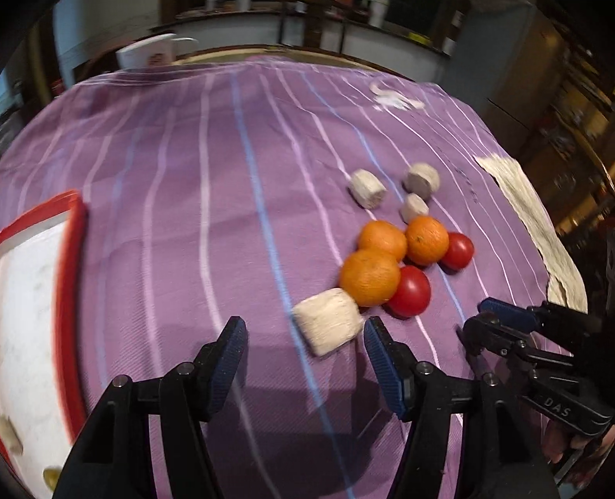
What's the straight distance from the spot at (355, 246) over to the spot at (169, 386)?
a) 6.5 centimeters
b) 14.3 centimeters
b)
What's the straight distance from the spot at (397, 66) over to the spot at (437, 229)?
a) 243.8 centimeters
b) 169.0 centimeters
b)
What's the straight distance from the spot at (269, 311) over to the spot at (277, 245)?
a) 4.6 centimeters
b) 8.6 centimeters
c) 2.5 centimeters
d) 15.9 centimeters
a)
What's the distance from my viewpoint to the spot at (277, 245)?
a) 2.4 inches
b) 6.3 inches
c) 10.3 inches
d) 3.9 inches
b)
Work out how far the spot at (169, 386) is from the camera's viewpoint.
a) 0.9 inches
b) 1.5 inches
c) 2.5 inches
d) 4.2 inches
c)
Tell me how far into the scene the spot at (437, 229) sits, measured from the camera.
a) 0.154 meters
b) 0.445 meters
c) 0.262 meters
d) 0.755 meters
a)
